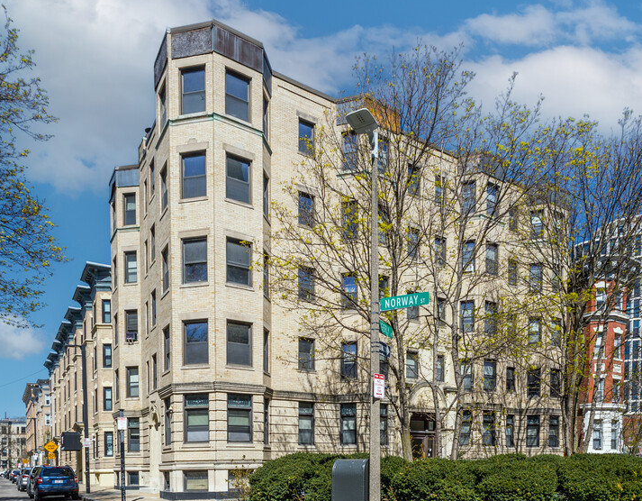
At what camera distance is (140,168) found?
37.9 meters

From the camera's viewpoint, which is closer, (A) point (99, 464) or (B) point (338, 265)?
(B) point (338, 265)

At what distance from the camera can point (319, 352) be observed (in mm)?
29081

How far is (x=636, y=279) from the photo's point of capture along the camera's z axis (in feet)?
79.2

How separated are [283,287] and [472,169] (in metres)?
7.40

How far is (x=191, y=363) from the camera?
1047 inches

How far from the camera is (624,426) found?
35252 millimetres

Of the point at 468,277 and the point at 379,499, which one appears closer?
the point at 379,499

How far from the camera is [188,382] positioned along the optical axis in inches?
1037

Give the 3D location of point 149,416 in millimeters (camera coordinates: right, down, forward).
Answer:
(-7427, 7224, 31216)

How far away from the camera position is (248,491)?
19549 mm

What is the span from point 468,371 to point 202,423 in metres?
14.9

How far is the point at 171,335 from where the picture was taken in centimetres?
2696

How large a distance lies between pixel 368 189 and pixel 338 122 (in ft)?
33.9

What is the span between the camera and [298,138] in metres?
31.5

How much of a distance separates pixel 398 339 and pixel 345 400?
972 centimetres

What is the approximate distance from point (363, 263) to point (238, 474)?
8012 mm

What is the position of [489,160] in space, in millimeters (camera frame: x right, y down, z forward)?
(5665, -3017, 23826)

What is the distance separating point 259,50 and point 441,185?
447 inches

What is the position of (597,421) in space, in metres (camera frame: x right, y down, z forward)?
(12.46, 7.68, 31.42)

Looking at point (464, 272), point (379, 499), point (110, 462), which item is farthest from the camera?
point (110, 462)

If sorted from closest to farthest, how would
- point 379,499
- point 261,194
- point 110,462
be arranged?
point 379,499 → point 261,194 → point 110,462
